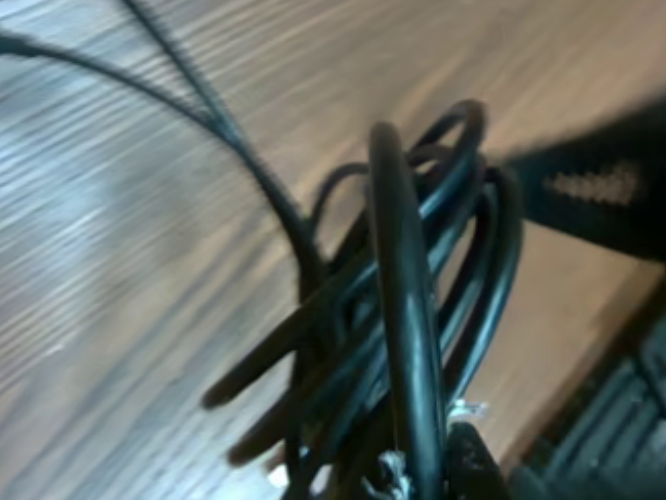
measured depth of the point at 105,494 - 0.276m
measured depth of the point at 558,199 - 0.205m
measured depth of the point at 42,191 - 0.263m
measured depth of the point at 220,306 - 0.294m
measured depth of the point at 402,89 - 0.333m
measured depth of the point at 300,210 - 0.309m
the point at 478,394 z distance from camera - 0.357m
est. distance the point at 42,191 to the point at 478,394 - 0.230m
